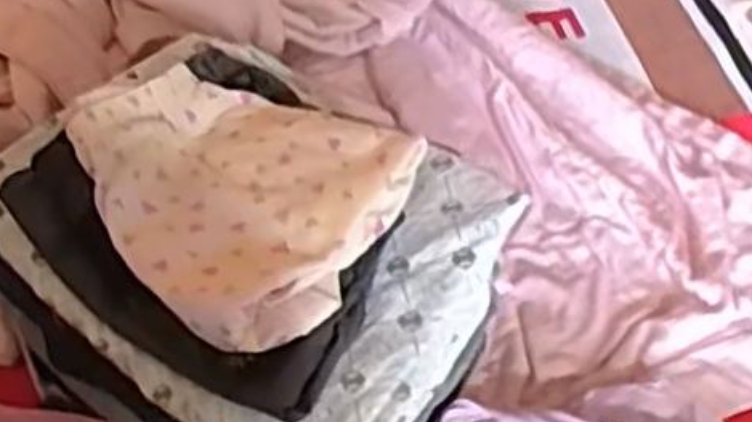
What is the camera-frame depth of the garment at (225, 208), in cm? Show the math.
Opposite edges: (66, 124), (393, 223)
Physical span across the view ≈ 19.5 cm
Apparent span = √((393 - 66)² + (223 - 124)²) = 342 px
Focal length ≈ 1060 px
Depth = focal length · physical span / apparent span = 1060 · 19.5 / 342 = 60.4 cm
